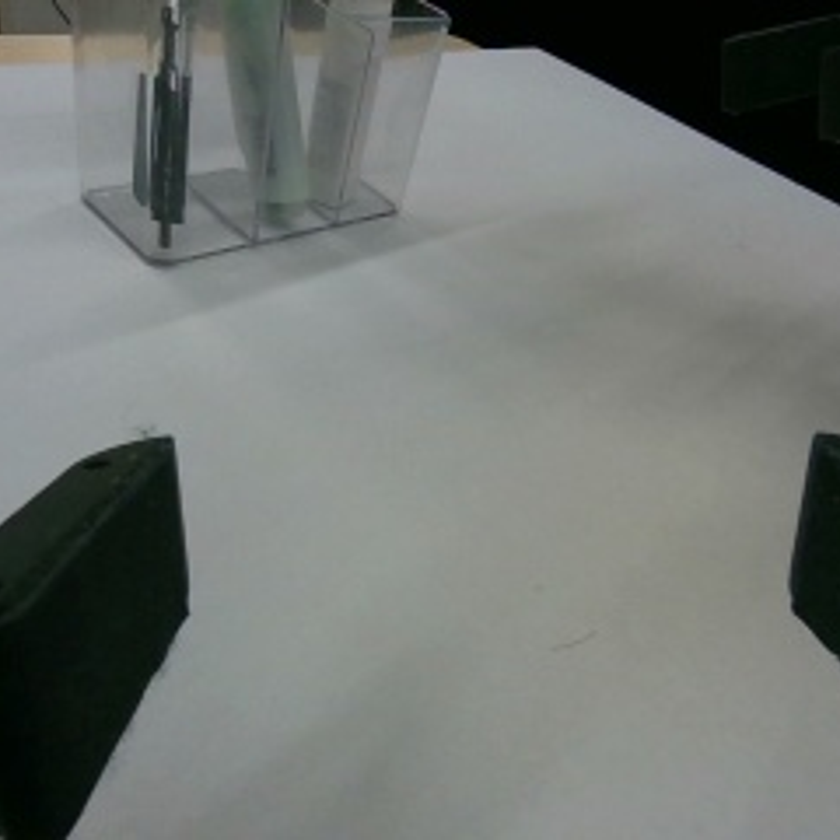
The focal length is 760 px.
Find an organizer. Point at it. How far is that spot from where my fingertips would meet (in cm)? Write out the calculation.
Where the fingertips would meet: at (495, 470), depth ≈ 11.4 cm
Organizer: at (253, 99), depth ≈ 25.4 cm
Ahead = object depth - fingertip depth = 25.4 - 11.4 = 14.0 cm
Right of the fingertips ≈ -6.9 cm
Down from the fingertips ≈ -11.5 cm
Straight-line distance = √(ahead² + right² + down²) = √(14.0² + (-6.9)² + (-11.5)²) = 19.4 cm
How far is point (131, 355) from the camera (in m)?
0.23
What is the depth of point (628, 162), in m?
0.49
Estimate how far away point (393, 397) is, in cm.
25.2
